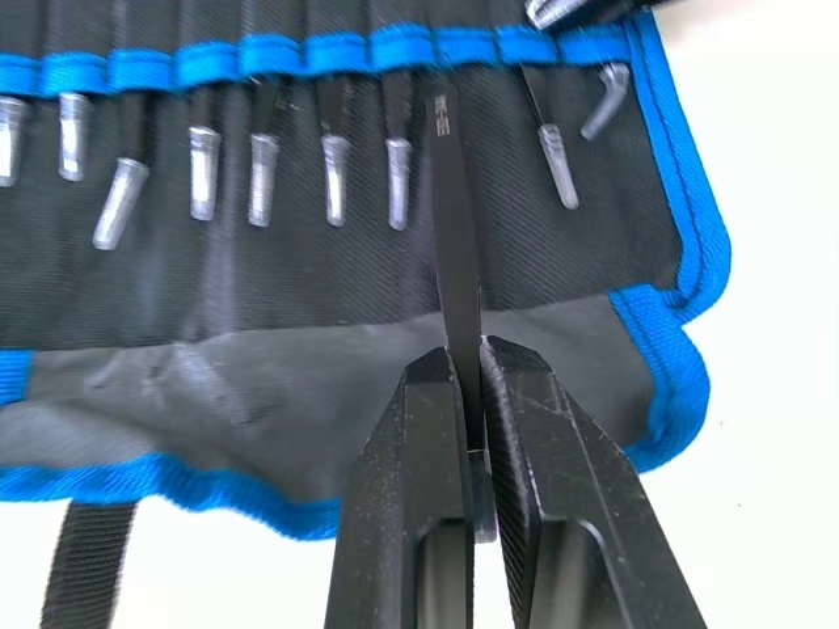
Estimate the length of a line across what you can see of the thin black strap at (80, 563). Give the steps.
True size ≈ 1.5 cm
Edges: (54, 558), (119, 572)
Apparent size = √((119 − 54)² + (572 − 558)²) = 66 px
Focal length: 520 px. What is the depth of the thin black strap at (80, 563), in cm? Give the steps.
Depth = focal length × true size ÷ apparent size = 520 × 1.5 ÷ 66 = 11.8 cm
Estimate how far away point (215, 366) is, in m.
0.122
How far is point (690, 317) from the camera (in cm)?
13.3
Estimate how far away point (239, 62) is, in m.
0.144
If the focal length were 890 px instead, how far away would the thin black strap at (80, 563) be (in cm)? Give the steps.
Depth = focal length × true size ÷ apparent size = 890 × 1.5 ÷ 66 = 20.2 cm
